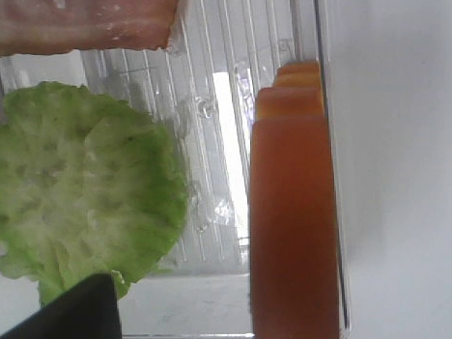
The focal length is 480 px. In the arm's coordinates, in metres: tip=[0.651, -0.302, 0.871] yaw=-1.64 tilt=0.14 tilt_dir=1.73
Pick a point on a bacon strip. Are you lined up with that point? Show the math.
Bacon strip: at (42, 6)
Going straight down, the gripper lands at: (290, 300)
Offset right in the image ≈ -0.124 m
Offset up in the image ≈ 0.059 m
Image right, in the arm's axes = (cos(yaw), sin(yaw)) = (cos(-1.64), sin(-1.64)) = (-0.069, -0.998)
Image up, in the arm's axes = (-sin(yaw), cos(yaw)) = (0.998, -0.069)
Move = offset right × image right + offset up × image up = -0.124 × (-0.069, -0.998) + 0.059 × (0.998, -0.069) = (0.067, 0.120) m
Goal = tip + move = (0.651, -0.302) + (0.067, 0.120) = (0.718, -0.182) m
Distance to move = √(0.067² + 0.120²) = 0.137 m
Lined up (within 0.02 m)? 0.137 ≥ 0.02, so no
